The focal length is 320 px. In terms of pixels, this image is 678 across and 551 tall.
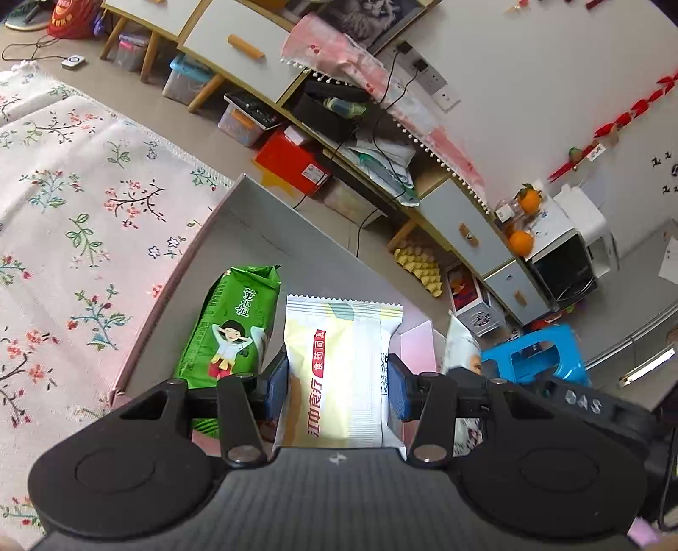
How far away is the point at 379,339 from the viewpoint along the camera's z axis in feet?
0.477

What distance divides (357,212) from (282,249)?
0.831m

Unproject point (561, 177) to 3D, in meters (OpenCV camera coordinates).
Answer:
(1.007, -0.497, 1.084)

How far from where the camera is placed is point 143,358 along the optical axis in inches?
6.14

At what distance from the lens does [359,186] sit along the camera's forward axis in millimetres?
977

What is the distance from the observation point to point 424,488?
0.161ft

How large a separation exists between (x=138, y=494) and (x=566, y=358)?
4.543 ft

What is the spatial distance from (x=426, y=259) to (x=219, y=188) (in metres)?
1.172

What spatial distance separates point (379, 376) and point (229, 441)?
0.281ft

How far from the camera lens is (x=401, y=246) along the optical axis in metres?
1.221

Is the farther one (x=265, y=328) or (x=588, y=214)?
(x=588, y=214)

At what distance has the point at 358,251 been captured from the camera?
1050mm

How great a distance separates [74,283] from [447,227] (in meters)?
1.095

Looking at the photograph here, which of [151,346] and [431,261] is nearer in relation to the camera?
[151,346]

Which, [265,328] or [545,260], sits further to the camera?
[545,260]

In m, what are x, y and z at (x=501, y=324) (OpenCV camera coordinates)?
(0.800, 0.172, 1.371)

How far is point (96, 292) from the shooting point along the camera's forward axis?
15.5cm

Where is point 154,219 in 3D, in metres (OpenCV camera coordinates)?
(-0.139, -0.053, 0.210)

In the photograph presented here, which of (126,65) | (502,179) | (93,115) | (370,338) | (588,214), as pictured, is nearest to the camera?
(370,338)

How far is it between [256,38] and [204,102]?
0.305m

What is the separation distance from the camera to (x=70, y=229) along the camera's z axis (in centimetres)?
15.4

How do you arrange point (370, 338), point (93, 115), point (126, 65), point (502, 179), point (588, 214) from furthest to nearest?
point (502, 179) → point (588, 214) → point (126, 65) → point (93, 115) → point (370, 338)

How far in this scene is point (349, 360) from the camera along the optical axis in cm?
14.0
